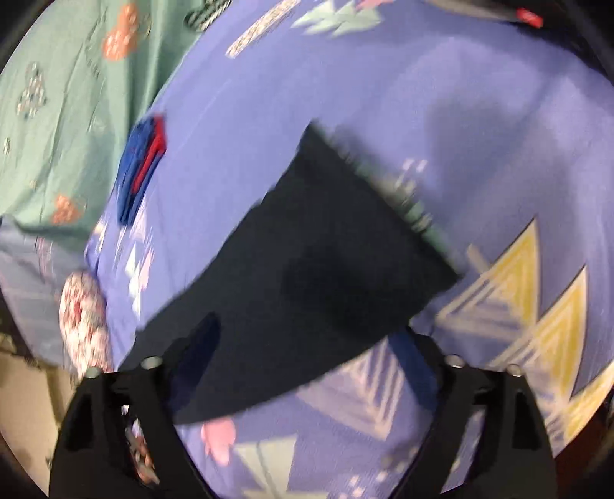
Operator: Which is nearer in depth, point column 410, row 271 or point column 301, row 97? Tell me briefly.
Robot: point column 410, row 271
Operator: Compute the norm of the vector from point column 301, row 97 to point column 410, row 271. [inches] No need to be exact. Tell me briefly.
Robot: Straight line: 7 inches.
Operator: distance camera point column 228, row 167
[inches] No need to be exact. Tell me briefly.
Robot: 10 inches, roughly.
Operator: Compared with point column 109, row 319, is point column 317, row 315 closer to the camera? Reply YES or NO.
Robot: YES
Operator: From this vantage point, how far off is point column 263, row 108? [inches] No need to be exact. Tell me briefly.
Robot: 9 inches, roughly.
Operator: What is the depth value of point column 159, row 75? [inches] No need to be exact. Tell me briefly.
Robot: Maybe 15 inches.
